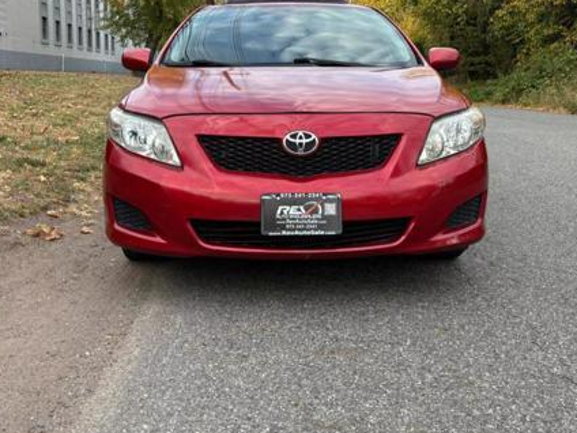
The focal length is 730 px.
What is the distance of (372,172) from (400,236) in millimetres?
326

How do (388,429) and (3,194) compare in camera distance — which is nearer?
(388,429)

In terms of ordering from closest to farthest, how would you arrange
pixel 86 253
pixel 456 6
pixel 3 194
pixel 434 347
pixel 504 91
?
pixel 434 347, pixel 86 253, pixel 3 194, pixel 504 91, pixel 456 6

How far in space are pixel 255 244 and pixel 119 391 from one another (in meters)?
0.96

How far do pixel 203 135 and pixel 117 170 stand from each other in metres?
0.47

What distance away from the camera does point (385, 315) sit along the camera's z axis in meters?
3.30

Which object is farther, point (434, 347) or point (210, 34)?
point (210, 34)

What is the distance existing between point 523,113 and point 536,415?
17.9 metres

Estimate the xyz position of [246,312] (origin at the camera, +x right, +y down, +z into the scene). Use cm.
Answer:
(-19, 43, 334)

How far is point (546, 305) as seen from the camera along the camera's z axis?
3.43m

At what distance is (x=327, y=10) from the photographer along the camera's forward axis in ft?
16.6

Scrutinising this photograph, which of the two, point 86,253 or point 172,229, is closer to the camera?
point 172,229

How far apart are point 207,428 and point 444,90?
2204 millimetres

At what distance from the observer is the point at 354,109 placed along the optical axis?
3.33 meters

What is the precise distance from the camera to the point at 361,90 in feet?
11.7

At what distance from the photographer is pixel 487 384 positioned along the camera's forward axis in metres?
2.62

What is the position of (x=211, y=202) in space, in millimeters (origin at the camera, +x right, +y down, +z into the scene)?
(-336, -63, 3195)

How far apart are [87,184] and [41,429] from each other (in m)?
4.28

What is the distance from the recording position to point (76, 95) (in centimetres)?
1658

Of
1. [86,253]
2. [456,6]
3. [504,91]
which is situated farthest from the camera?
[456,6]

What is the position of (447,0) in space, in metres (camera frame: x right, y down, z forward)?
(7.19, -9.79, 32.79)

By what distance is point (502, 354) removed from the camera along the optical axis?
2878mm

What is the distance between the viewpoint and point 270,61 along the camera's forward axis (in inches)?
166
